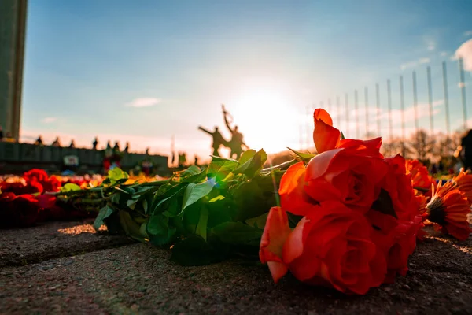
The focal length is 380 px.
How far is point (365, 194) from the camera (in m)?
0.280
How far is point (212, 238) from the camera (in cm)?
37.0
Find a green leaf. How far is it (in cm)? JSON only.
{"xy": [195, 252], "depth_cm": 37.4}
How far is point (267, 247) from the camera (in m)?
0.274
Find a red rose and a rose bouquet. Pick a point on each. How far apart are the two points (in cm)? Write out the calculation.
Red rose: pixel (324, 248), depth ≈ 26.7 cm
Rose bouquet: pixel (343, 215), depth ≈ 27.6 cm
Gap in the image plane ≈ 2.7 cm
Depth gap = 27.6 - 26.7 = 0.9 cm
Distance = √(gap in the image plane² + depth gap²) = √(2.7² + 0.9²) = 2.8 cm
